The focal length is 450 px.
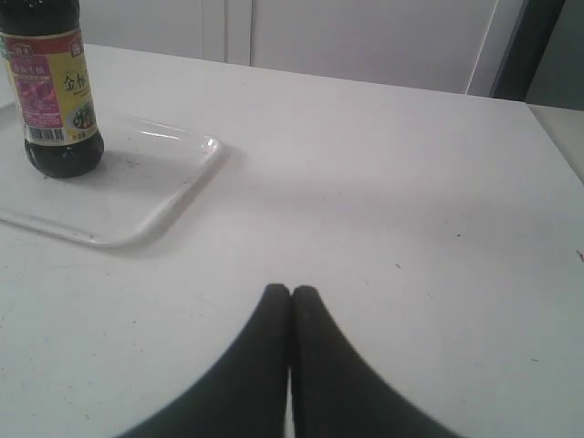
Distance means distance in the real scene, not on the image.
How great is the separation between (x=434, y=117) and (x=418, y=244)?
26.5cm

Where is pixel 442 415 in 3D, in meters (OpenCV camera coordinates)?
(0.088, 0.127, 0.266)

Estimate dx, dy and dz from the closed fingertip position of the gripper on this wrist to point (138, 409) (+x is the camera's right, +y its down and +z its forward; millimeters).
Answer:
(-86, 88, 138)

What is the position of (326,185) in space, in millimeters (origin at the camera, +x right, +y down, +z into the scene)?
(35, -13, 449)

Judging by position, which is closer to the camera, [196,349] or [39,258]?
[196,349]

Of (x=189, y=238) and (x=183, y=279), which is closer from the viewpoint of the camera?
(x=183, y=279)

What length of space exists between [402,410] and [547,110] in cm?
68.5

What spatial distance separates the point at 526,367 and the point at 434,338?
59mm

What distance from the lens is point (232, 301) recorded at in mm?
323

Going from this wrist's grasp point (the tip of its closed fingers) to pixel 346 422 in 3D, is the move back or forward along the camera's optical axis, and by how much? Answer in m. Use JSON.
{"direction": "back", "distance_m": 0.059}

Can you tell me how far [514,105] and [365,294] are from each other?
45.1 cm

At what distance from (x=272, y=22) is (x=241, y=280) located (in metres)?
0.66

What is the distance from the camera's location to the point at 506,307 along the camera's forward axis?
0.34 m

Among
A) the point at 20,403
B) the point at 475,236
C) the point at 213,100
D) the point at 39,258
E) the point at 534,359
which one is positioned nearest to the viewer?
the point at 20,403

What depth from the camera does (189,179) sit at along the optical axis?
435 millimetres

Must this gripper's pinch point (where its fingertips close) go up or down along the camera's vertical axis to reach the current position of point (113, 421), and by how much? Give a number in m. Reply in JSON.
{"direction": "down", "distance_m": 0.091}

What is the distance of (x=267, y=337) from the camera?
88 millimetres

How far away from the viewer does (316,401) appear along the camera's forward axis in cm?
6.8

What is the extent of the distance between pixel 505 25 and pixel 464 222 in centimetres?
53.9

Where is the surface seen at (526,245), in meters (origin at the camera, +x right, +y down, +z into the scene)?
(0.206, 0.040, 0.395)

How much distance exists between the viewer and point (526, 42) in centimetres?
78.4

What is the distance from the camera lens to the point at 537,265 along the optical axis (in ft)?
1.23

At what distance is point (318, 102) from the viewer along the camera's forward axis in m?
0.61

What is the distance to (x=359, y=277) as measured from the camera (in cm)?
35.0

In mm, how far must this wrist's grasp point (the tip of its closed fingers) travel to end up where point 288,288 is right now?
220

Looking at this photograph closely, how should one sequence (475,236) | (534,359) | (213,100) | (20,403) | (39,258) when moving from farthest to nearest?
(213,100) → (475,236) → (39,258) → (534,359) → (20,403)

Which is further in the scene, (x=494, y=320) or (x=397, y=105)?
(x=397, y=105)
